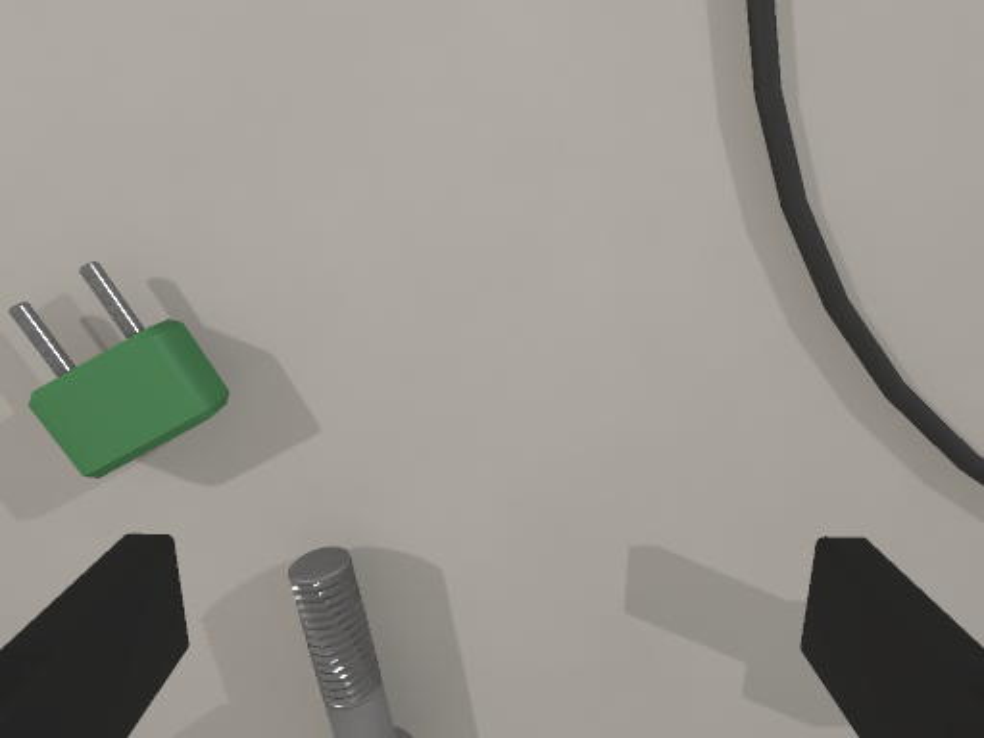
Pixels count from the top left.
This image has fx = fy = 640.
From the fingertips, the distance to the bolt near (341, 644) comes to 3.1 inches.
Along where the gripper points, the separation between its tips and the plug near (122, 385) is 1.9 inches.
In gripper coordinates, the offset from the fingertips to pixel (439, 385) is 0.6 inches to the left, 0.5 inches up and 2.7 inches forward.
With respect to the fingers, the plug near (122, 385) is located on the left.
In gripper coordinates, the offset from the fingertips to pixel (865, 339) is 3.6 inches to the right, 1.0 inches up and 2.7 inches forward.
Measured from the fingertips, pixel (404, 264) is 3.3 inches away.
